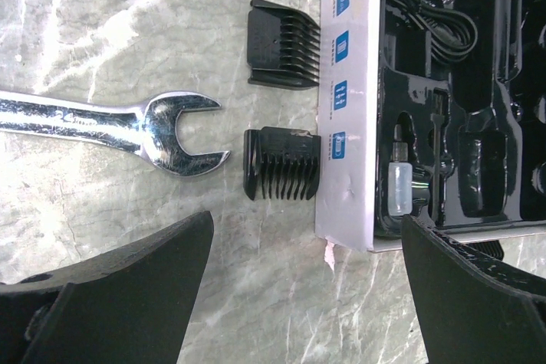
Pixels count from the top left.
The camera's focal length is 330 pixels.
Which side would I find the silver open-end wrench on relative to my fingers, left or right?
Answer: Left
How far must the end effector move forward until its tips are level with the silver open-end wrench, in m?
Answer: 0.047 m
